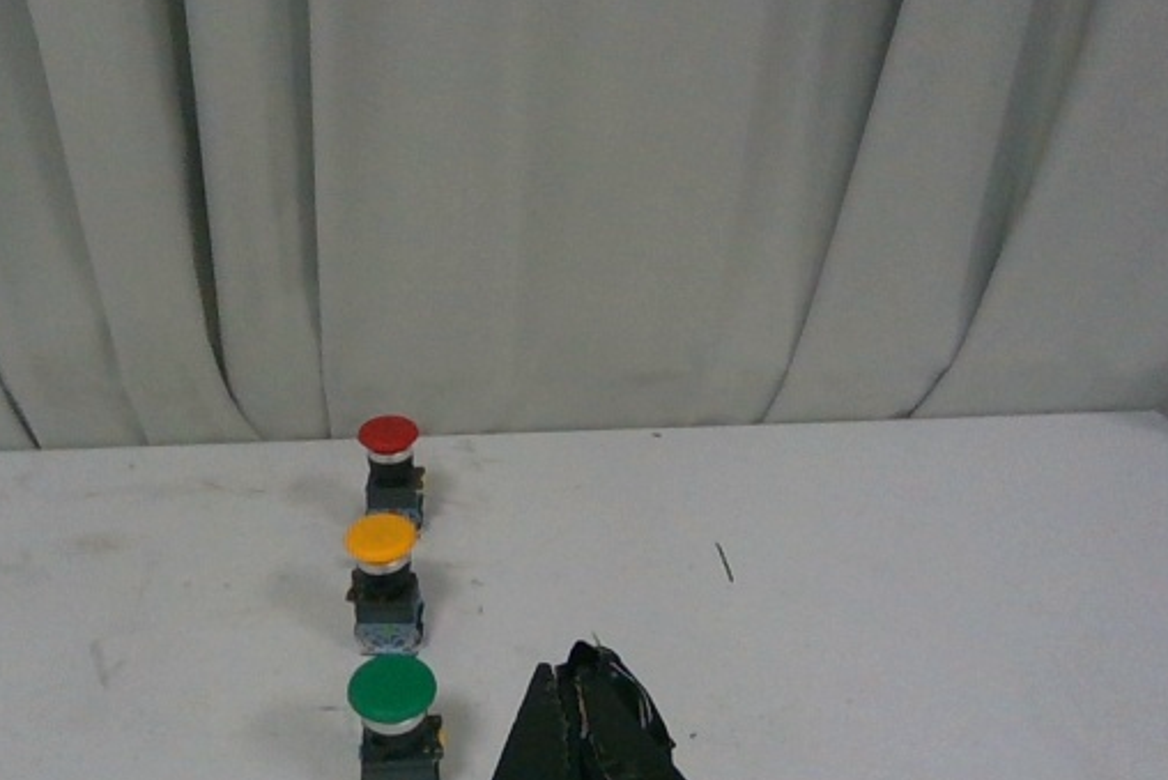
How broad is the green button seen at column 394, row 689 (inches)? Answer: 1.5
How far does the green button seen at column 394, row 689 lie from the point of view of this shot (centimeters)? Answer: 39.1
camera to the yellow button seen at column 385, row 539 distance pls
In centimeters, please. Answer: 48.3
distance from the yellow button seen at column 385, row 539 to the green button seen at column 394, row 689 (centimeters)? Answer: 10.9
